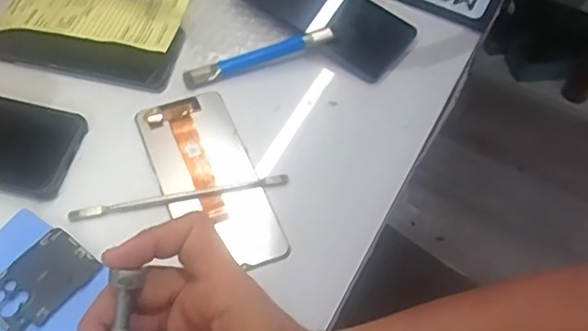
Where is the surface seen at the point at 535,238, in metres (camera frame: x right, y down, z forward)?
(0.530, 0.165, 1.293)

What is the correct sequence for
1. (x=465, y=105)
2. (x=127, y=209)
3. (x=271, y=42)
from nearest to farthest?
(x=127, y=209) < (x=271, y=42) < (x=465, y=105)

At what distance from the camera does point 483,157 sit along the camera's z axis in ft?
4.705

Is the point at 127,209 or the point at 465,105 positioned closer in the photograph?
the point at 127,209

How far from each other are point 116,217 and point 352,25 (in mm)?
265

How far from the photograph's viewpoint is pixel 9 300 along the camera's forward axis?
35.1cm

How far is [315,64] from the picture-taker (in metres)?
0.493

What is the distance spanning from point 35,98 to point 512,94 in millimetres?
1321

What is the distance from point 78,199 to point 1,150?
0.071m

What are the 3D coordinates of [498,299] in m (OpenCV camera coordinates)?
(0.127, 0.085, 0.361)

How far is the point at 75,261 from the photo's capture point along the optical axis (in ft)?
1.210

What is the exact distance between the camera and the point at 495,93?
1523 mm

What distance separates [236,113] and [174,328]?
21.8cm

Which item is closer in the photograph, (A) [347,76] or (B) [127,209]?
(B) [127,209]

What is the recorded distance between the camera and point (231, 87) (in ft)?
1.562

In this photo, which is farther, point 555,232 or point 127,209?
point 555,232

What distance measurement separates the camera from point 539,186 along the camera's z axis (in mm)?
1390

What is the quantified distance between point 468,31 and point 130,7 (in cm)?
30.3

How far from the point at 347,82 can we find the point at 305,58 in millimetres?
41

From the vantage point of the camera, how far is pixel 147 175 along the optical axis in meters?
0.425

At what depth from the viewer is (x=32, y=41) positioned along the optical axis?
1.563 ft

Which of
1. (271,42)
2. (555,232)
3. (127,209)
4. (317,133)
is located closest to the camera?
(127,209)

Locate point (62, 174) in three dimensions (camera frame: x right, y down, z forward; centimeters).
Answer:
(-17.5, 0.7, 41.6)
